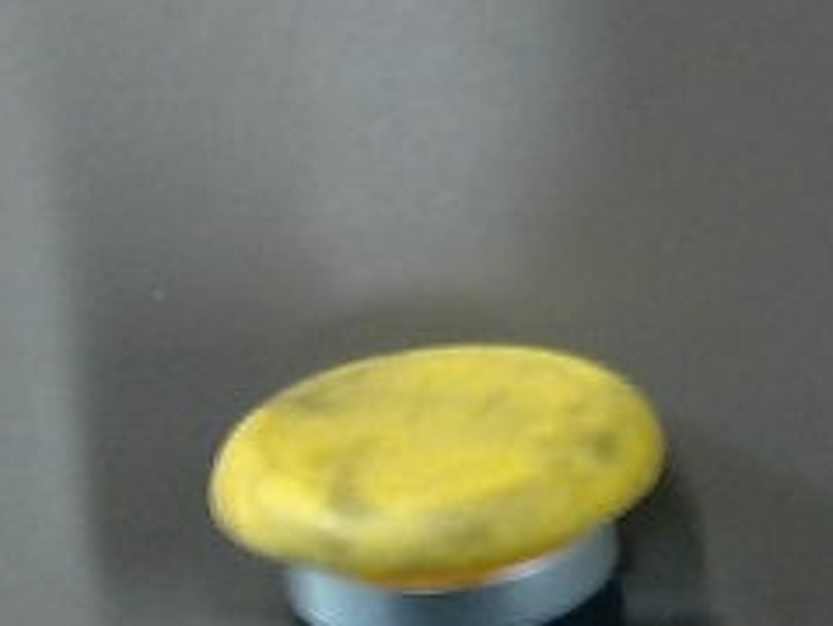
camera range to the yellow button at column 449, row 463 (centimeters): 13.3
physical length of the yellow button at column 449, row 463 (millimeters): 38
